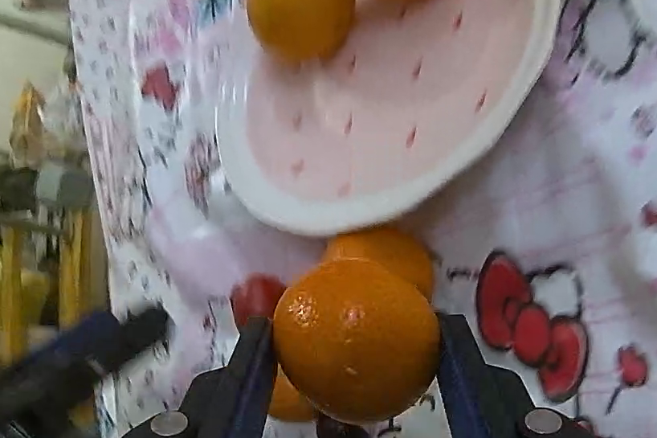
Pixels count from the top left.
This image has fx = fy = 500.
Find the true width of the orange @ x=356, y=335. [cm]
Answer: ~4.0 centimetres
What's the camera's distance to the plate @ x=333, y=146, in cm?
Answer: ~24.6 centimetres
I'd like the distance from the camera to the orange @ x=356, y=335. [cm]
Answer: ~10.5 centimetres
